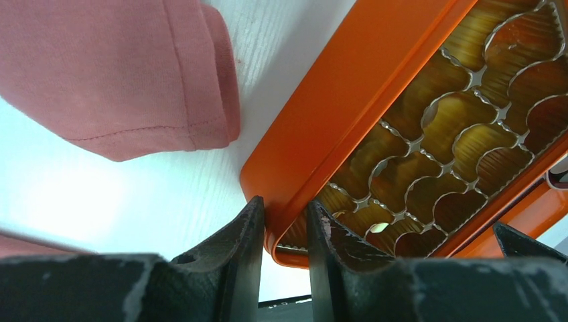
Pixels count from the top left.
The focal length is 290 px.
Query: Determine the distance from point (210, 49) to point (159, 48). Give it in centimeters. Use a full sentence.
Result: A straight line from point (210, 49) to point (159, 48) would be 1.9 centimeters long.
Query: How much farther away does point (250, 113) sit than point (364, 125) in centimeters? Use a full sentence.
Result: The distance from the camera to point (250, 113) exceeds that to point (364, 125) by 3.8 centimeters.
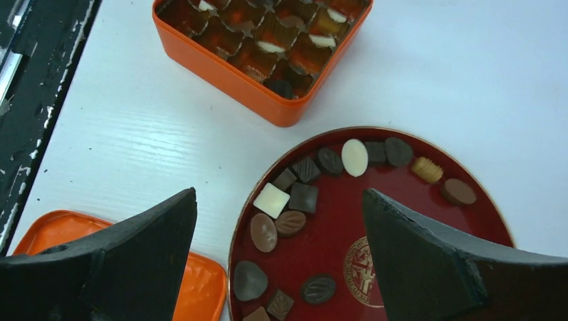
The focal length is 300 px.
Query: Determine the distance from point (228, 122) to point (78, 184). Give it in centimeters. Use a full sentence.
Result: A straight line from point (228, 122) to point (78, 184) would be 16.0 centimeters long.
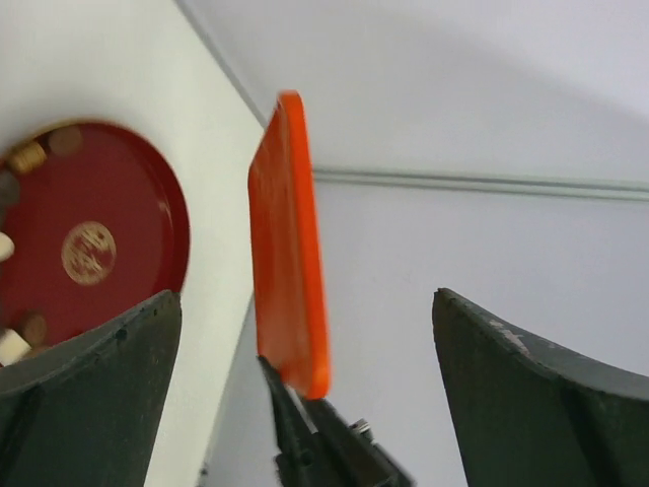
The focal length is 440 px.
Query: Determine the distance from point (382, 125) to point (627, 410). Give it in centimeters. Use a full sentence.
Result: A straight line from point (382, 125) to point (627, 410) would be 77.8 centimeters long.
